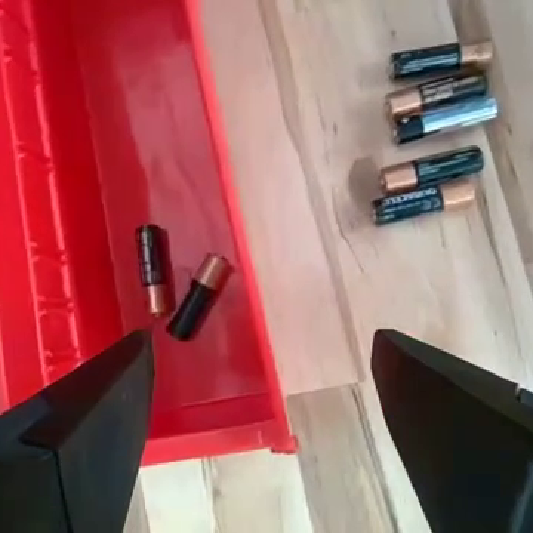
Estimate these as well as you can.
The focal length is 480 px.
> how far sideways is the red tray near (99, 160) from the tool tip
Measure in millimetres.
left by 86 mm
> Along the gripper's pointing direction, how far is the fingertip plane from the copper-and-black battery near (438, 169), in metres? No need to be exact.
0.15 m
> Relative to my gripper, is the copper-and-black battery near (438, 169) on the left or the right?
right
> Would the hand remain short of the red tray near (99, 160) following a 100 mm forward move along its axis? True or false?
true
